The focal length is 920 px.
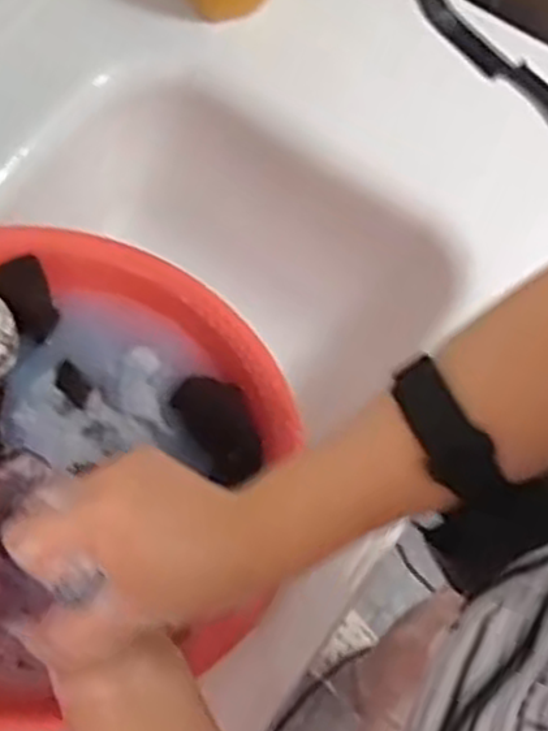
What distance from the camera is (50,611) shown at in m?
0.402

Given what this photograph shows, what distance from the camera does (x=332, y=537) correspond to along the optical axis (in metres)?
0.408

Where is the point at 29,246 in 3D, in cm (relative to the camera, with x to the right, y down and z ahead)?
(-18.6, -9.0, 68.1)

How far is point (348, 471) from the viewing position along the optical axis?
41.3cm

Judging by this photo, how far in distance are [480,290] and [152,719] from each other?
41.8cm

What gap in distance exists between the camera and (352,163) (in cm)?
73.3

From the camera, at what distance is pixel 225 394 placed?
676mm

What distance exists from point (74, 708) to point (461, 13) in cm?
60.2

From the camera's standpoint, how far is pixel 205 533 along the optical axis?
40.0cm

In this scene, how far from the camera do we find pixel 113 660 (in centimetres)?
41.3

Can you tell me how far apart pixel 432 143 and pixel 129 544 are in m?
0.462

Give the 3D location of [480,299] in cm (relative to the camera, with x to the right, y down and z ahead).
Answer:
(14.7, -4.7, 69.5)

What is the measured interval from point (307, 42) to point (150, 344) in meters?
0.273

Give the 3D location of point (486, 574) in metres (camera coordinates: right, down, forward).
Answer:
(0.097, 0.098, 0.441)

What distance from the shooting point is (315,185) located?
0.746m

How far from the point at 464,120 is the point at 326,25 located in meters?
0.135

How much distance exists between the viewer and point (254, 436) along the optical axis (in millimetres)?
653

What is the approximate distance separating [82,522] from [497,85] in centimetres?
52.0
